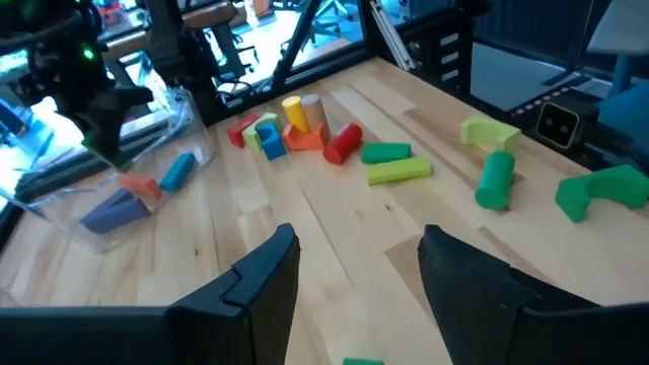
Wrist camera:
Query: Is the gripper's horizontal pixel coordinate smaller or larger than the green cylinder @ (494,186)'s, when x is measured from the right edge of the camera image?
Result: larger
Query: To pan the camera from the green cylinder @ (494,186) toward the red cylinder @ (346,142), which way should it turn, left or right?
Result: left
